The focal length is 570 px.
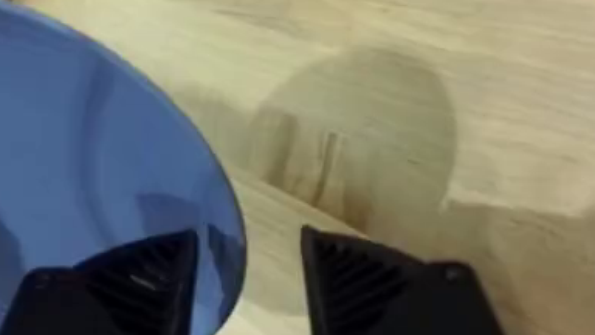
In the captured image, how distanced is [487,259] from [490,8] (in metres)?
0.121

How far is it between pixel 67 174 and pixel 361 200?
0.166m

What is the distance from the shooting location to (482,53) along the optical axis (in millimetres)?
286

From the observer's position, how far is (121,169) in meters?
0.211

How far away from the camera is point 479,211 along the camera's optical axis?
11.23 inches

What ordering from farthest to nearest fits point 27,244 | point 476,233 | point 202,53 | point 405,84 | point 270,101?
point 202,53 → point 270,101 → point 405,84 → point 476,233 → point 27,244

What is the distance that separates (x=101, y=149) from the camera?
20.9 cm

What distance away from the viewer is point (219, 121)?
1.279ft

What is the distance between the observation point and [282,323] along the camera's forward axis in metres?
0.354

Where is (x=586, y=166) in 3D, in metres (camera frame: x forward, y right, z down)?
(0.259, 0.124, 0.000)

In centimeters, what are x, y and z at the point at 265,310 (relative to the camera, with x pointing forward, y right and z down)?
(36.3, -2.1, 9.3)

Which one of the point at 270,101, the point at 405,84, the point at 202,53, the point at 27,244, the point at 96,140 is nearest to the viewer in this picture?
the point at 96,140

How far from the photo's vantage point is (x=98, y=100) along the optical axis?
200 millimetres

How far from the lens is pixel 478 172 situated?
28.6 centimetres

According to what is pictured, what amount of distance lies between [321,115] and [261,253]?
0.320ft

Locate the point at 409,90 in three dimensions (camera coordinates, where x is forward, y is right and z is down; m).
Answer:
(0.307, 0.058, -0.040)

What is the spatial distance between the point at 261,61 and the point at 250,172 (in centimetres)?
7.3

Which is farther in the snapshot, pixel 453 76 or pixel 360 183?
pixel 360 183

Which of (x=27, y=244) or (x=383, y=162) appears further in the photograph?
(x=383, y=162)

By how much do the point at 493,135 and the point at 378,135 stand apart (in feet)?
0.199

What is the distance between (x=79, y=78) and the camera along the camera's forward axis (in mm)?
197

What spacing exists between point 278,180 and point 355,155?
0.188 feet

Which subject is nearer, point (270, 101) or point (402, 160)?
point (402, 160)
